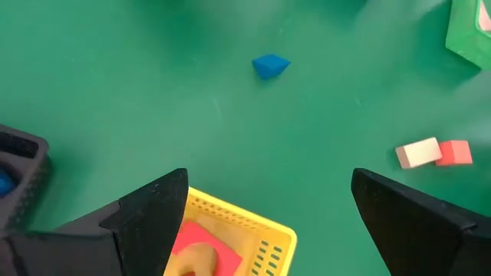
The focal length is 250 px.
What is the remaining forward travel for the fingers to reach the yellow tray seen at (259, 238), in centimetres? 10.2 centimetres ahead.
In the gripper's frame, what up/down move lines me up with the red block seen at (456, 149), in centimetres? The gripper should go 6.7 centimetres down.
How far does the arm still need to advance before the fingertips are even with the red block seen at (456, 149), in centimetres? It's 20.5 centimetres.
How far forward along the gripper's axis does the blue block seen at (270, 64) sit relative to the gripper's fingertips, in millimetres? 202 millimetres ahead.
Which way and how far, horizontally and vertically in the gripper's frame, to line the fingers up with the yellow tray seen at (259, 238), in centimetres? It's 0.2 centimetres right and 12.1 centimetres down.
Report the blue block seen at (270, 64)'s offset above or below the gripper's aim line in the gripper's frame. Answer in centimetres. Move the gripper 4.0 centimetres up.
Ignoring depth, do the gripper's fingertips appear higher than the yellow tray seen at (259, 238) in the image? Yes.
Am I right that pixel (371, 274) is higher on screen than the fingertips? No.
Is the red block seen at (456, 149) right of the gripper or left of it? Should be right.
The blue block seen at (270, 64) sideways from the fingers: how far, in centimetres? Something like 1.5 centimetres right.
